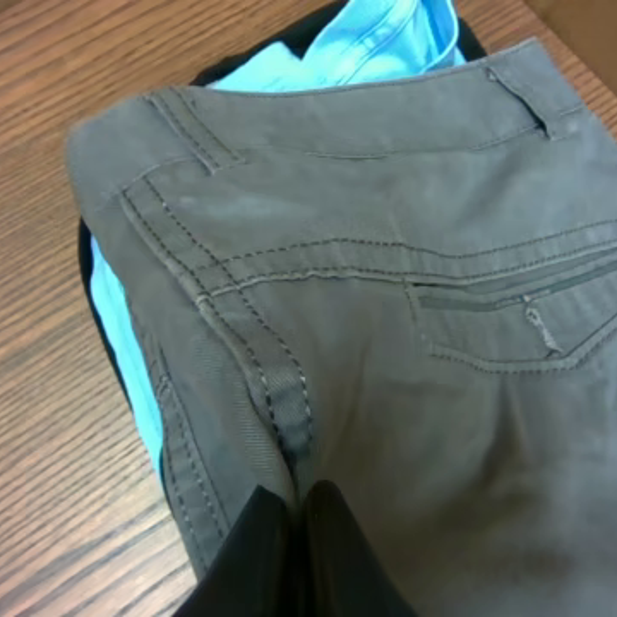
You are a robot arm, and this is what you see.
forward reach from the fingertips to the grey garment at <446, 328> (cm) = 12.1
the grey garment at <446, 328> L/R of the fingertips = right
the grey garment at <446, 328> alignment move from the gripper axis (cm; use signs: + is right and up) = 5.8, -2.6
